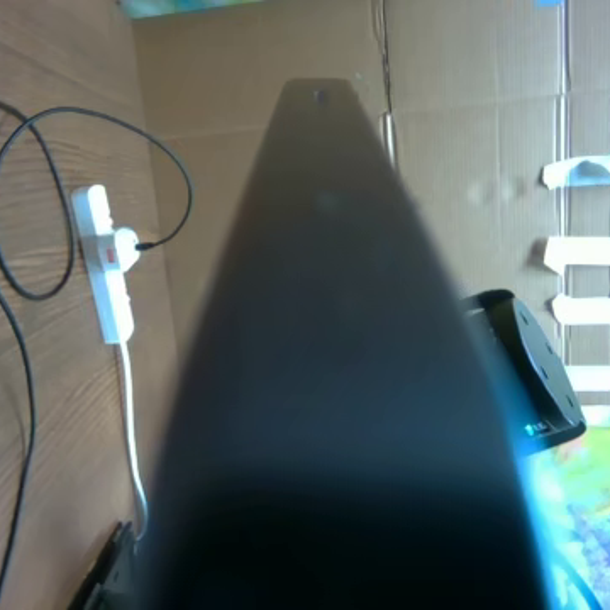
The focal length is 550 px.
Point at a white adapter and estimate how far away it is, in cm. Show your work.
Location: (109, 244)
Opposite edges: (96, 184), (130, 335)
Size in the image = sqrt((130 - 96)^2 + (335 - 184)^2) = 155 px
Actual size ≈ 20.5 cm
Depth = focal length * actual size / size in the image = 550 * 20.5 / 155 = 72.7 cm
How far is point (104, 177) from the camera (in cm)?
78.6
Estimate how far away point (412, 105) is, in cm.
97.6
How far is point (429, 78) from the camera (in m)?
0.966
